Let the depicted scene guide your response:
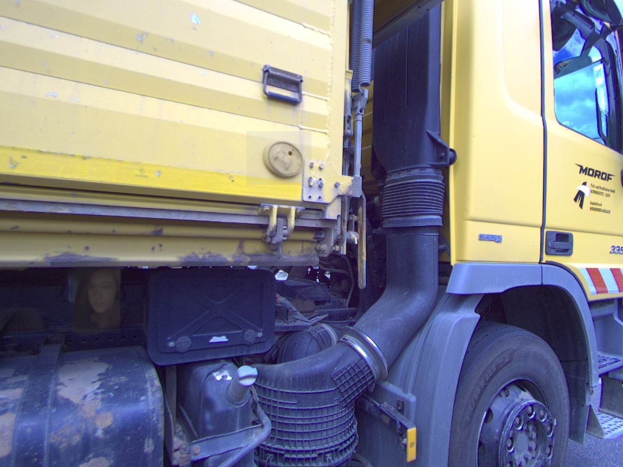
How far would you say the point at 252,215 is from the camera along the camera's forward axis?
1219 millimetres

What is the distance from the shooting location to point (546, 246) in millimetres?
1849

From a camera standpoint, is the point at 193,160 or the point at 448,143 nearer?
the point at 193,160

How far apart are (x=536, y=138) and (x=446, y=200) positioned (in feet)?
1.74

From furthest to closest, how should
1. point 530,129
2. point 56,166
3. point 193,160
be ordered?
point 530,129, point 56,166, point 193,160

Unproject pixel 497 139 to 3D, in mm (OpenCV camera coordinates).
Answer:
(835, -405, 1710)

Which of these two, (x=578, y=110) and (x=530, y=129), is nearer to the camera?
(x=530, y=129)

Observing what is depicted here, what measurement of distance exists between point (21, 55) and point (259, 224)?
31.0 inches

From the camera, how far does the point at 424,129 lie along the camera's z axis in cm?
163

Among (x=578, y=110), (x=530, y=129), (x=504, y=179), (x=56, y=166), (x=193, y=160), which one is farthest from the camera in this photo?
(x=578, y=110)

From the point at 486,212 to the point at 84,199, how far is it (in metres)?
1.43

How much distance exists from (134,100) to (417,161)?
1083mm

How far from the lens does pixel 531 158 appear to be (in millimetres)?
1738

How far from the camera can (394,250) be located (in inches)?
66.9

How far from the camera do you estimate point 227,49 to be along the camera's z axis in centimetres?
107

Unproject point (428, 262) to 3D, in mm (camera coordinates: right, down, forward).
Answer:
(583, 137, 1896)

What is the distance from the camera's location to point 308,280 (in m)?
3.26

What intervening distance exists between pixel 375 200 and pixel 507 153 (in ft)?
1.91

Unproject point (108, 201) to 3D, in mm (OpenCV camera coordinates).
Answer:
(-645, -96, 1235)

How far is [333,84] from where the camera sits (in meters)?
1.25

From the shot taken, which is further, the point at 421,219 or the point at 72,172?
the point at 421,219

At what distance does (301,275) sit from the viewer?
3275mm

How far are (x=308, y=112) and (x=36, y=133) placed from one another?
78 cm
